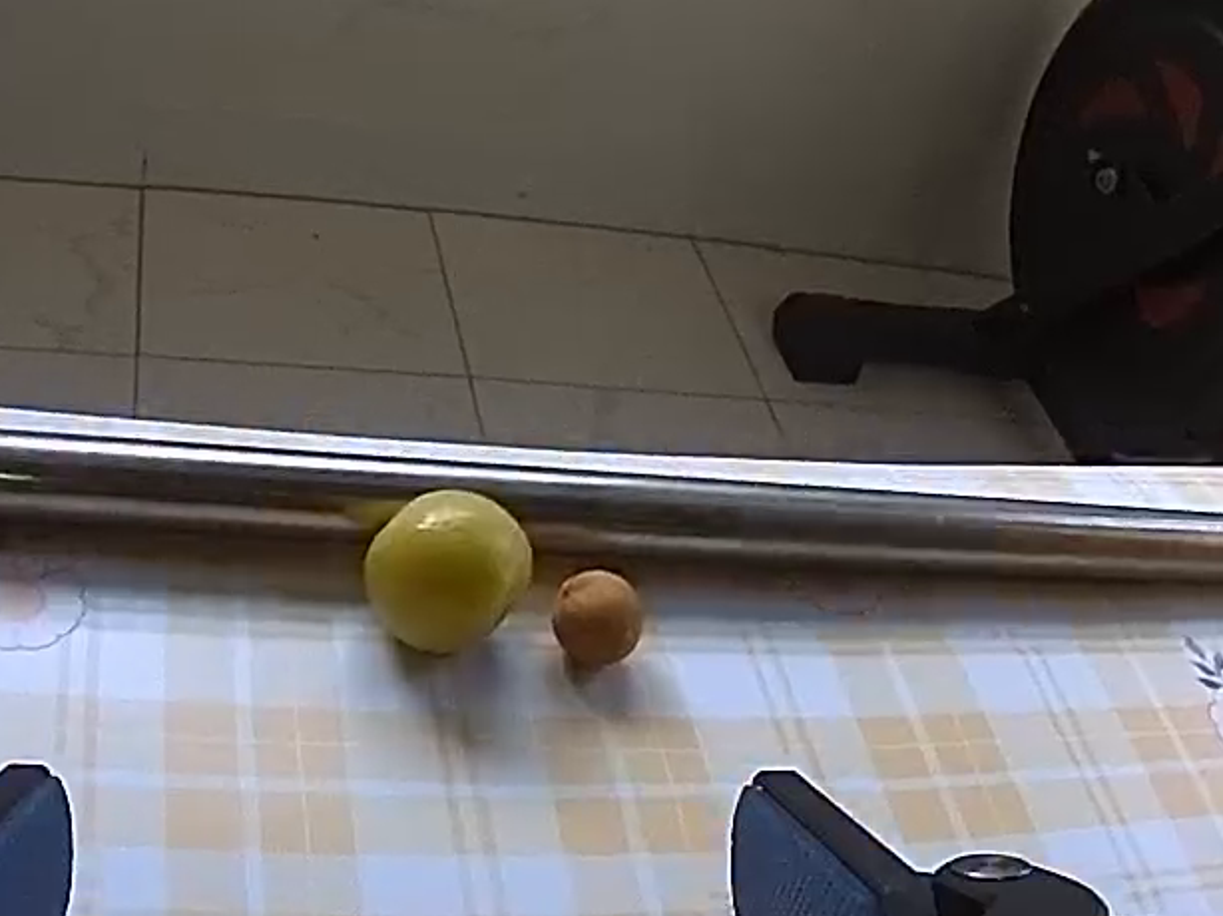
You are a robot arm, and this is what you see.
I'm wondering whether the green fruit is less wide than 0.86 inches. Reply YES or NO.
NO

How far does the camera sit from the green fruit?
16.3 inches

